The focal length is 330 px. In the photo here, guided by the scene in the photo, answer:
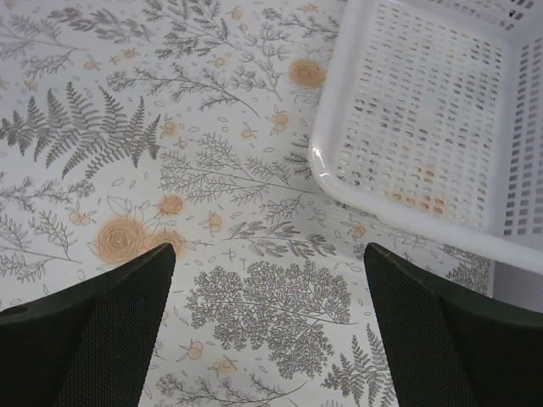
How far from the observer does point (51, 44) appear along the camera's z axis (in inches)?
13.42

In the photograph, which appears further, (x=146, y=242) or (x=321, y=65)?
(x=321, y=65)

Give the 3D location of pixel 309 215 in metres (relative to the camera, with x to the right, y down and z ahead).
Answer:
(0.038, 0.009, 0.338)

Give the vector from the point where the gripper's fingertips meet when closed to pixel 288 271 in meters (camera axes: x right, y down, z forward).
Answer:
(0.017, 0.043, 0.172)

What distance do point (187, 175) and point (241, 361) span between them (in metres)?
0.182

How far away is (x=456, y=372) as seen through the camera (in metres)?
0.075

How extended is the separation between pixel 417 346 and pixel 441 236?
0.573 ft

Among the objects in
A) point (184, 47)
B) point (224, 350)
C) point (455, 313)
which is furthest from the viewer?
point (184, 47)

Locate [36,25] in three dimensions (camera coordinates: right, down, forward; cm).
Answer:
(-24.6, -18.9, 34.3)

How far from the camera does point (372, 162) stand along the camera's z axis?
36.1cm

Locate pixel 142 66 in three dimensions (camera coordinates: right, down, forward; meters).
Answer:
(-0.136, -0.149, 0.350)

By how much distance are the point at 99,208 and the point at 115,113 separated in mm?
99

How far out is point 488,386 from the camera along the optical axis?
6.5cm

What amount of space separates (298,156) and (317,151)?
0.113m

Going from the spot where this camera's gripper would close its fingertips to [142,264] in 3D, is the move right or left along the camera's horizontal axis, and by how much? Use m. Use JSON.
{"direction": "left", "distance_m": 0.043}

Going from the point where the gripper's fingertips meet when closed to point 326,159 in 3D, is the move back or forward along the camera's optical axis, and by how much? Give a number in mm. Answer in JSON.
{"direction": "forward", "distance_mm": 90}

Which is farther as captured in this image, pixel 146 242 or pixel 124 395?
pixel 146 242

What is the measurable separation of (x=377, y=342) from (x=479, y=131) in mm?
272

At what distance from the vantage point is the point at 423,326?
9.1 centimetres

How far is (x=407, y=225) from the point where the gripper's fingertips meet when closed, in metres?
0.142

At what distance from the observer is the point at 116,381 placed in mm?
95

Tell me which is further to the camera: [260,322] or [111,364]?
[260,322]

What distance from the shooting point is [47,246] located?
29.6cm

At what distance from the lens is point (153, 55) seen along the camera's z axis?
0.355m

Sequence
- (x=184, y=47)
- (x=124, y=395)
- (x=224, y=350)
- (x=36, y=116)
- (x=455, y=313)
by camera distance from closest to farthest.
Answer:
(x=455, y=313) → (x=124, y=395) → (x=224, y=350) → (x=36, y=116) → (x=184, y=47)

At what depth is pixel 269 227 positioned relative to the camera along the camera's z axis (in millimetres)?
329

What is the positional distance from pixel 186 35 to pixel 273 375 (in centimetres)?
36.1
